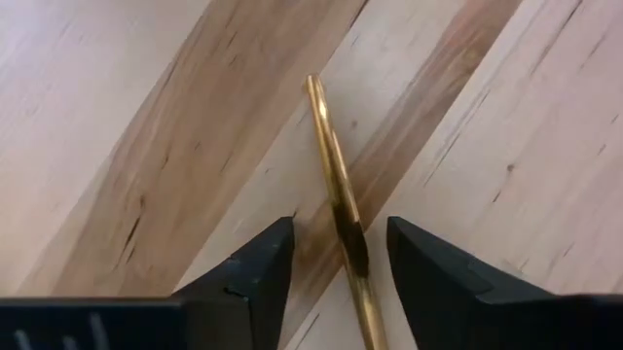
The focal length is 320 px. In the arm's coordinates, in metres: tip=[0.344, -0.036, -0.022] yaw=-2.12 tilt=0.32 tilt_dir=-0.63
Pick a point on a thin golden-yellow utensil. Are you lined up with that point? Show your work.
Thin golden-yellow utensil: pixel (348, 227)
Spot straight below the gripper: (342, 232)
Gap right in the picture ≈ 0.002 m
Gap up in the picture ≈ 0.003 m
Picture right, in the arm's axes = (cos(yaw), sin(yaw)) = (cos(-2.12), sin(-2.12)) = (-0.522, -0.853)
Picture up, in the arm's axes = (-sin(yaw), cos(yaw)) = (0.853, -0.522)
Move = gap right * picture right + gap up * picture up = 0.002 * (-0.522, -0.853) + 0.003 * (0.853, -0.522) = (0.002, -0.003) m
Target = tip + move = (0.344, -0.036) + (0.002, -0.003) = (0.346, -0.039) m
Length of the move = sqrt(0.002^2 + (-0.003)^2) = 0.004 m
Lined up (within 0.02 m)? 0.004 < 0.02, so yes
